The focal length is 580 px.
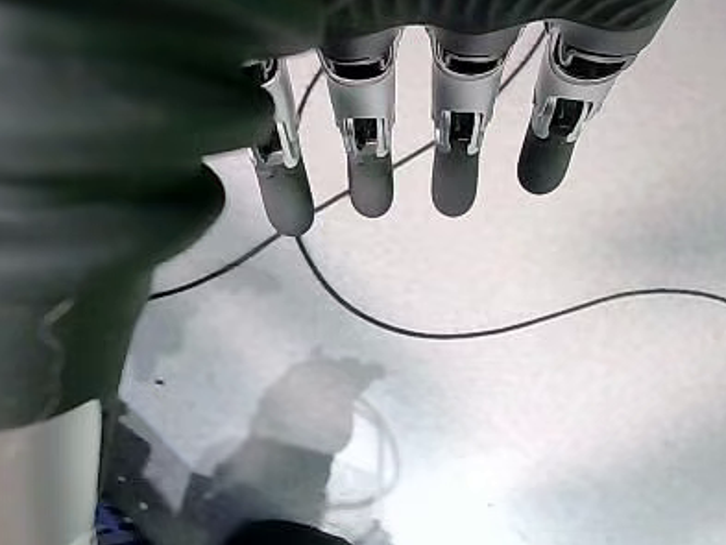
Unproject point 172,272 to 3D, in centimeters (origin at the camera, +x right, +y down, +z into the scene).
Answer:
(-18.6, 0.2, 58.8)

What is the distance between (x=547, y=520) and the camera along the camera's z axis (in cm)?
52.4

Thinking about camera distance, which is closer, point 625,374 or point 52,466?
point 52,466

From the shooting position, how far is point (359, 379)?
1.843 ft

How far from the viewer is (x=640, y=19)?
9.9 cm

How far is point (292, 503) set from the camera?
1.740ft

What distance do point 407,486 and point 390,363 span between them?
12.1 cm

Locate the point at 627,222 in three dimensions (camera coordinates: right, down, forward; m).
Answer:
(0.281, -0.052, 0.606)

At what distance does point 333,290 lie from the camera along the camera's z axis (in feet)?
1.92

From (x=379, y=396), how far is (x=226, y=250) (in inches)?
8.37

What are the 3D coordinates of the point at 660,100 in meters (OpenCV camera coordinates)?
(0.333, -0.190, 0.651)

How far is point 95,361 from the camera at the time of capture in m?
0.07

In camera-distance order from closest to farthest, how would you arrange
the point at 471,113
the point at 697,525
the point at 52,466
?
the point at 52,466, the point at 471,113, the point at 697,525

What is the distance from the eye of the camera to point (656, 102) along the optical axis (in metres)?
0.65

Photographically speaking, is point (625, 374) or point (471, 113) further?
point (625, 374)

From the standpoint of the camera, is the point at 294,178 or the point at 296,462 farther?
the point at 296,462

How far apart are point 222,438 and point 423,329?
0.22 meters

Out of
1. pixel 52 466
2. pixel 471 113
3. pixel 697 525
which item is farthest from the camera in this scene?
pixel 697 525

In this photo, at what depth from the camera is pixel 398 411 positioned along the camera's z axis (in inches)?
21.80

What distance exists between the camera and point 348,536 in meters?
0.52

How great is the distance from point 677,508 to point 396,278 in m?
0.36

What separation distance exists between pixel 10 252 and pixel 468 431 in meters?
0.54

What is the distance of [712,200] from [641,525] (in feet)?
1.16
